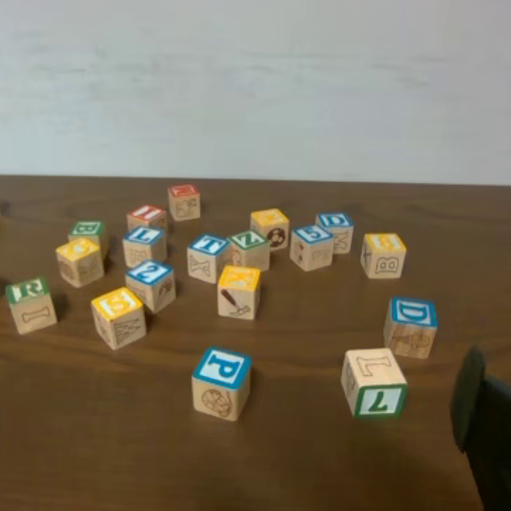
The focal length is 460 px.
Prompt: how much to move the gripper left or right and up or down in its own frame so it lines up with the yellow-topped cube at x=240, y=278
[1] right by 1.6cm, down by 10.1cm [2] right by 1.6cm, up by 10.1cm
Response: 1

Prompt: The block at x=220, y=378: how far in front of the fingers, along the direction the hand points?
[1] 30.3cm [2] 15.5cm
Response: 2

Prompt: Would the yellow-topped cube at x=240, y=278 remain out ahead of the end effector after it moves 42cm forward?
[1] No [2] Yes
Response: 1

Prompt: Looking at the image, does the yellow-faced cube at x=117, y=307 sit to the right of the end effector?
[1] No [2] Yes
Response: 1

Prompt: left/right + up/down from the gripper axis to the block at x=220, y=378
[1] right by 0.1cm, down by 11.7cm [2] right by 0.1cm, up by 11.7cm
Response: 1

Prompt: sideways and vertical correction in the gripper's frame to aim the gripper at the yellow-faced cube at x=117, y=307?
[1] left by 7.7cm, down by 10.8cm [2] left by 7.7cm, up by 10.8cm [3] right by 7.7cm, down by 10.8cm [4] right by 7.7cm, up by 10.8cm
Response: 1

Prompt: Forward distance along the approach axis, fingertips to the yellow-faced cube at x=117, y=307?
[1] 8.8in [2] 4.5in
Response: 1

